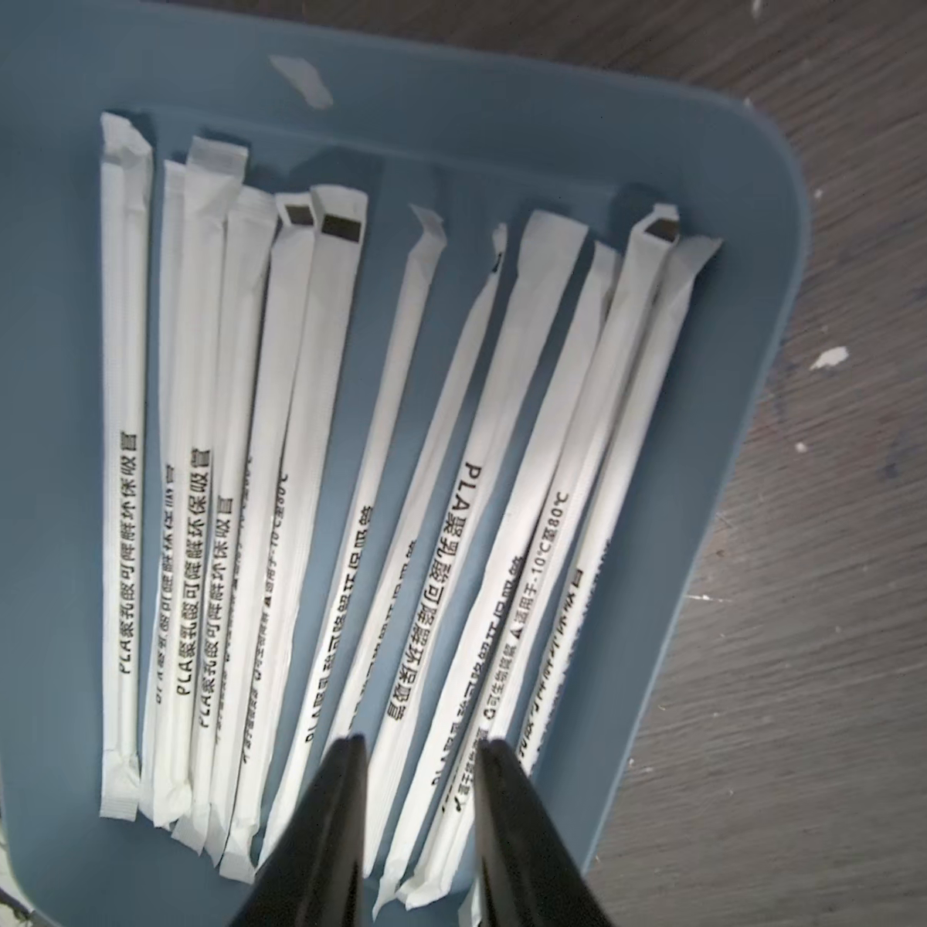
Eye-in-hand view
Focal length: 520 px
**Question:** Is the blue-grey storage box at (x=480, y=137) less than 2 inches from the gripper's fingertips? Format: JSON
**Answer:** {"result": false}

